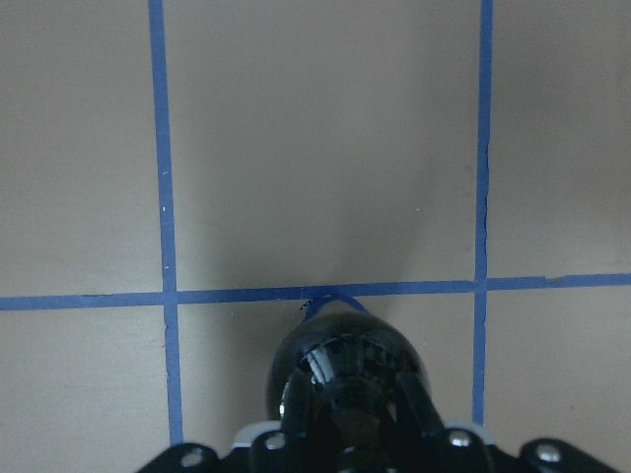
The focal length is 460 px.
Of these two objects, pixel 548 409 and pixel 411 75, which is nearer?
pixel 411 75

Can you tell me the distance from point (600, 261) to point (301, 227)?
24.7 centimetres

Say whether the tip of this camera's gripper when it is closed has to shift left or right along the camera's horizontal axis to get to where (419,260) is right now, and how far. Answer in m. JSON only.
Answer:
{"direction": "right", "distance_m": 0.066}

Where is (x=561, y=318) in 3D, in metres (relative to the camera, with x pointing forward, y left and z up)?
(0.373, -0.198, -0.068)

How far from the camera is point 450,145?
35.2 cm

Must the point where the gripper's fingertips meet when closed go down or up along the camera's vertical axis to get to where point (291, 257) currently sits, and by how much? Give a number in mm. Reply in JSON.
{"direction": "up", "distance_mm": 41}

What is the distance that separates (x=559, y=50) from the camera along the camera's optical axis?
35.2 cm

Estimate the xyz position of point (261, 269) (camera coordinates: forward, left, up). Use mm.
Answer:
(348, 44, -26)

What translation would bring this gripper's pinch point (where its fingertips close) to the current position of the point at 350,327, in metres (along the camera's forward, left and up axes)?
(0.031, -0.001, 0.020)

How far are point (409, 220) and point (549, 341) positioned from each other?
156 mm

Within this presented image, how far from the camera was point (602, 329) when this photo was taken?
377 millimetres

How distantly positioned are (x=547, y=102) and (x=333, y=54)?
0.561 feet

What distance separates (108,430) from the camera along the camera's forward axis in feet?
1.146

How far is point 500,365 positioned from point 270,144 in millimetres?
255

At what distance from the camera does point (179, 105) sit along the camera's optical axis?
13.05 inches

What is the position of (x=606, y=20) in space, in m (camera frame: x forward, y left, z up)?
(0.353, -0.224, 0.168)

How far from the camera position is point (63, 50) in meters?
0.321

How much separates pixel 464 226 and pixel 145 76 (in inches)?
10.40

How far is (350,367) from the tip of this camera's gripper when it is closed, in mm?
14

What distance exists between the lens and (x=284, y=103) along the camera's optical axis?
1.109 ft

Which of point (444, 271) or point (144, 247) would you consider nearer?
point (144, 247)

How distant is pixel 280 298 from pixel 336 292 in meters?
0.044

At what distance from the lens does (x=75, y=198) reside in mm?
331

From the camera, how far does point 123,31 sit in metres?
0.323
